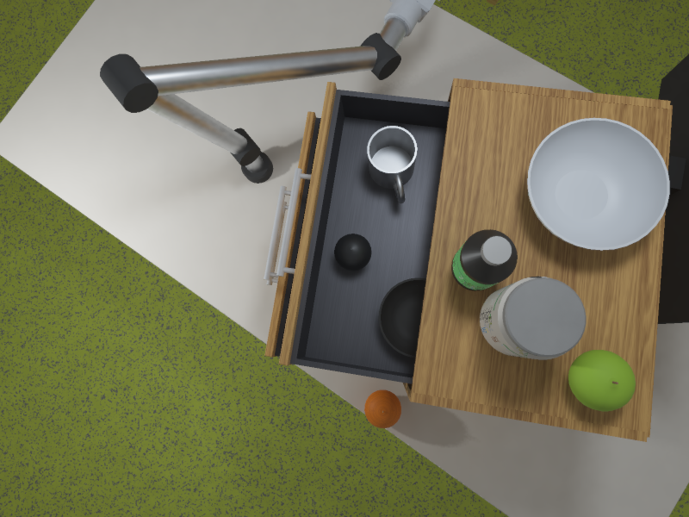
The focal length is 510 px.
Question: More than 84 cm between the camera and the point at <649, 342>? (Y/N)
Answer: N

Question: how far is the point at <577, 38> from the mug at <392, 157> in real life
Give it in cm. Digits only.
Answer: 160.1

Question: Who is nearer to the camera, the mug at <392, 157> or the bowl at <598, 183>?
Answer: bowl

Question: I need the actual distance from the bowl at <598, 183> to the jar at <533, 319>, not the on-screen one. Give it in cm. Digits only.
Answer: 25.8

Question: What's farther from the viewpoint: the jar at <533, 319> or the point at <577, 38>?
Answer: point at <577, 38>

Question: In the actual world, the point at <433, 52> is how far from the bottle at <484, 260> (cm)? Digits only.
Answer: 82.8

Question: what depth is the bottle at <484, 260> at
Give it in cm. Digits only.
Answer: 55.2

